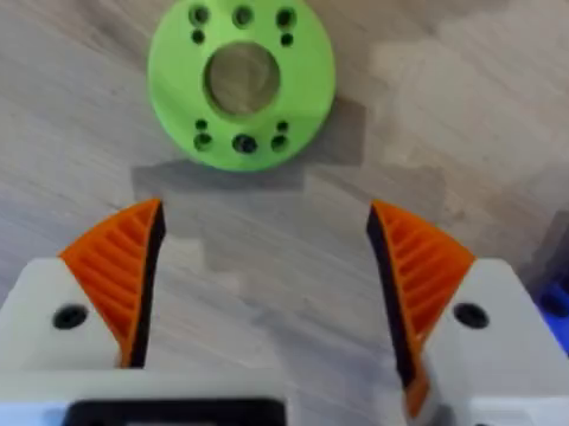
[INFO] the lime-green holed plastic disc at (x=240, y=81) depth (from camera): 0.226 metres
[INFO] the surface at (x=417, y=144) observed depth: 0.254 metres
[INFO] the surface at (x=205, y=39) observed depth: 0.199 metres
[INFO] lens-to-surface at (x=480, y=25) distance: 0.229 metres
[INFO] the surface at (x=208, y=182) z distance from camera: 0.250 metres
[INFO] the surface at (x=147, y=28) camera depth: 0.212 metres
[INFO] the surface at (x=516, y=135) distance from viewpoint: 0.258 metres
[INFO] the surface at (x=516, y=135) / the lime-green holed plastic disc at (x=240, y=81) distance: 0.162 metres
